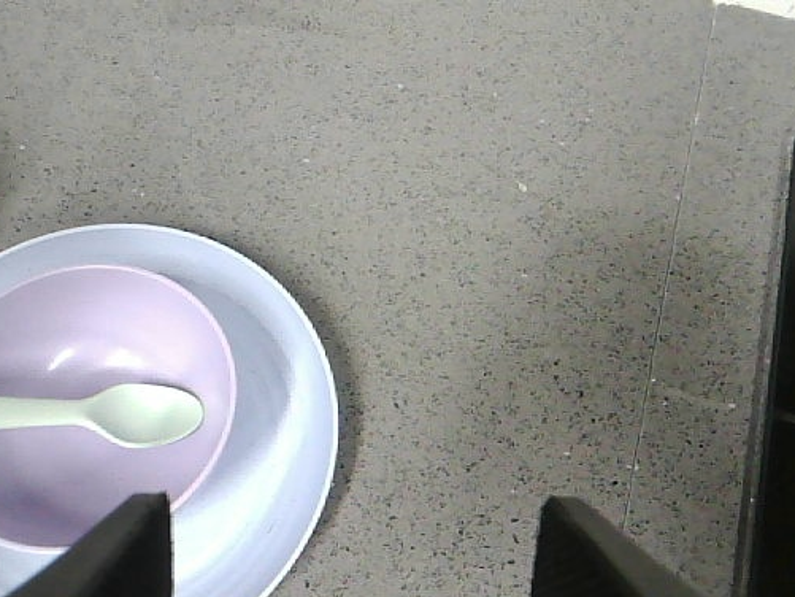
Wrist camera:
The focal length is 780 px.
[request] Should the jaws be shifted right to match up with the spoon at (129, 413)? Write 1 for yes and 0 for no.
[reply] 0
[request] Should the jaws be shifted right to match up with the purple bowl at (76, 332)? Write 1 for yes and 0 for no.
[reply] 0
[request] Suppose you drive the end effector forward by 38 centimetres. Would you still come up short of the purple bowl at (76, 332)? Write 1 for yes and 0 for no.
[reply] 0
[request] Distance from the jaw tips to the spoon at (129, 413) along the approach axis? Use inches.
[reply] 10 inches.
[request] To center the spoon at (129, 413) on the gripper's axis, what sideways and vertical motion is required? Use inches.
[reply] 4 inches to the left, 4 inches down.
